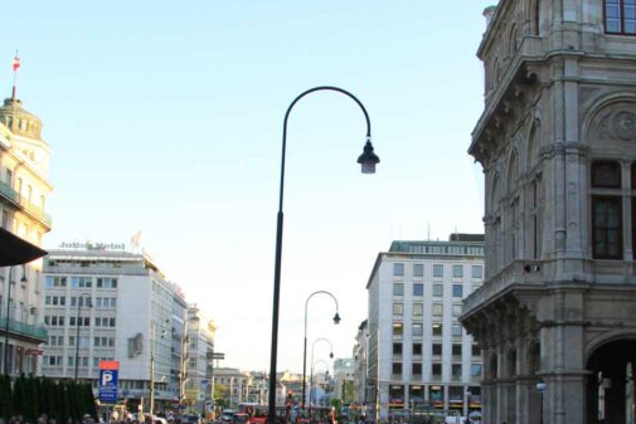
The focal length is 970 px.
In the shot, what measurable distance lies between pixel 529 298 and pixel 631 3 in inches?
478

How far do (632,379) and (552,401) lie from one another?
6.09 m

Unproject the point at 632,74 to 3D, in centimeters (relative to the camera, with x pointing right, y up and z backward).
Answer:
(1182, 515, -3605)

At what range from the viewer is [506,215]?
145ft

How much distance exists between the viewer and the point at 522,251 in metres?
40.5

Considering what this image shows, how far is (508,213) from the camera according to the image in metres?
43.9

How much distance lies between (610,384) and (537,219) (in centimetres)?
857

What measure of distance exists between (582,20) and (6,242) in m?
28.3

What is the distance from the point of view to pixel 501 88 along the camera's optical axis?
41.1 metres

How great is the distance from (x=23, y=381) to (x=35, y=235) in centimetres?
2940

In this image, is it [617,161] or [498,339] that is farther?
[498,339]

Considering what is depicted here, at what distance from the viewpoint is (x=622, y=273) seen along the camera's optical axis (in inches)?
1370

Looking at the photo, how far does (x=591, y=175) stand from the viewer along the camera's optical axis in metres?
35.8

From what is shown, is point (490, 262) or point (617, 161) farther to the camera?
point (490, 262)

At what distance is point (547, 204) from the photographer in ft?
118

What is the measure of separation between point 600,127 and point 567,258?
5.26 metres

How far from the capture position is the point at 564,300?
34323 mm

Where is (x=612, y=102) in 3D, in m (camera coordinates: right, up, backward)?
(11.05, 4.10, -35.96)

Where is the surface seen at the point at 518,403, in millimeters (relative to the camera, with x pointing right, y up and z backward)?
(8352, -7972, -39426)

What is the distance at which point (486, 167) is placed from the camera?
4886cm
